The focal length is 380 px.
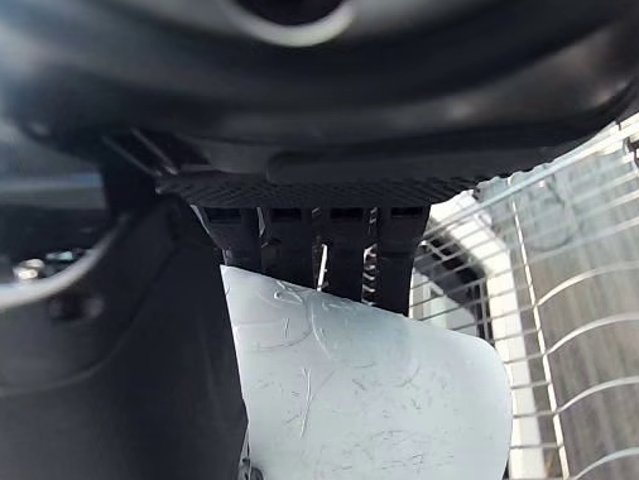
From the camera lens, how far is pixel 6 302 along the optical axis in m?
0.04

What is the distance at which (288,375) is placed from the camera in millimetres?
102

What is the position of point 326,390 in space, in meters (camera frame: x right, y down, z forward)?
(0.002, 0.041, 0.102)

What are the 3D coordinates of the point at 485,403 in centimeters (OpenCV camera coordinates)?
(4.8, 4.8, 10.8)

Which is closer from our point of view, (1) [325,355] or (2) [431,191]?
(2) [431,191]

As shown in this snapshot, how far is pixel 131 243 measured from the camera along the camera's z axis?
0.05 m

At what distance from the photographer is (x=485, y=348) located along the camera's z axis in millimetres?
119

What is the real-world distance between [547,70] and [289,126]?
0.04 meters

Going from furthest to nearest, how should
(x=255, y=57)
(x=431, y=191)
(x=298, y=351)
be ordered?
(x=298, y=351) > (x=431, y=191) > (x=255, y=57)

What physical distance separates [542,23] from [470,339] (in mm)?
96

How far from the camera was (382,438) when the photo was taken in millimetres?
102

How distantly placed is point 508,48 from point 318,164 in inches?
1.17

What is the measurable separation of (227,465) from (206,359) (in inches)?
1.00

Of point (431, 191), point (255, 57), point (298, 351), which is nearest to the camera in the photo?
point (255, 57)

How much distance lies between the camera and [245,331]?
104 mm

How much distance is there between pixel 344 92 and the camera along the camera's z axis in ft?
0.16

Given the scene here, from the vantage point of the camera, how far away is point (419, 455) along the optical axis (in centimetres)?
10.2

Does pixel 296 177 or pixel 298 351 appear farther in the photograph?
pixel 298 351

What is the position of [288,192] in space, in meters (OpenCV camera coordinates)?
(-0.006, -0.009, 0.076)

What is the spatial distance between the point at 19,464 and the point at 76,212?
33mm

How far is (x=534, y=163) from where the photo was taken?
0.06 metres

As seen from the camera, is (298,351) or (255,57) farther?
(298,351)

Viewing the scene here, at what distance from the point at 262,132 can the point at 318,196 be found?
27 mm
